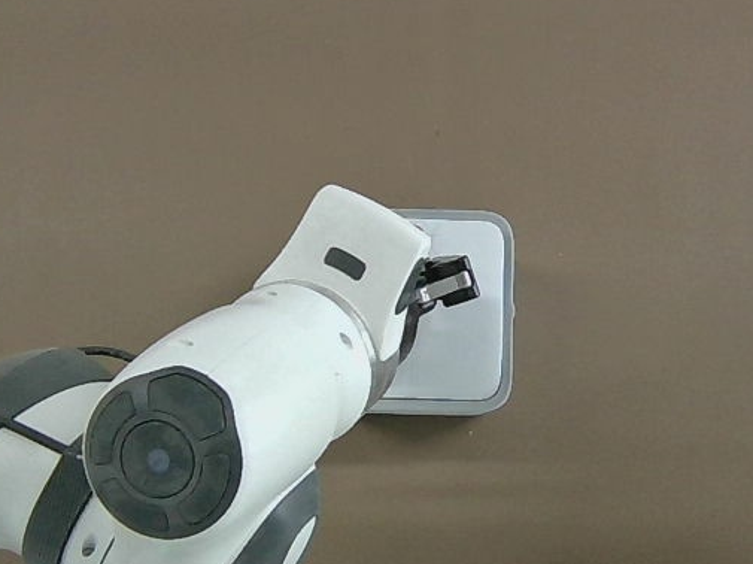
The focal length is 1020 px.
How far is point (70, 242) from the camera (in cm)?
88.8
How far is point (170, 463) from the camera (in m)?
0.42
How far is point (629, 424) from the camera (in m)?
0.87
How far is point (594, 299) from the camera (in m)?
0.89
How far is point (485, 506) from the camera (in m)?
0.86
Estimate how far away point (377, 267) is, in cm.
52.8
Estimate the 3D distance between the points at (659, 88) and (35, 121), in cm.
55.5
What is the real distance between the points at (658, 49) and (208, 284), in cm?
45.4
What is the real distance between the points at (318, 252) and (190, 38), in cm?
47.4
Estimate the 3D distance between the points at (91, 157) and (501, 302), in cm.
39.8
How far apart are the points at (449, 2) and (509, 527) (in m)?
0.47
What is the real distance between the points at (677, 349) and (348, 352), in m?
0.46
